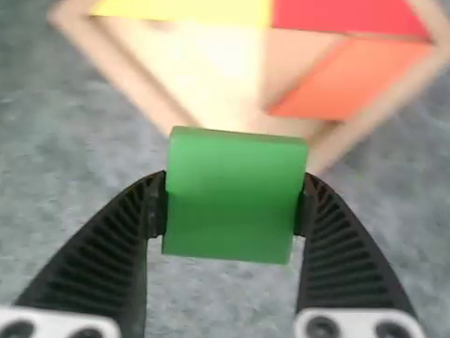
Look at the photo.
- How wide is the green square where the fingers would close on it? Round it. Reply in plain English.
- I'd put it at 4 cm.
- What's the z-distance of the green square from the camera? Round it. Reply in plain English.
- Somewhere near 12 cm.
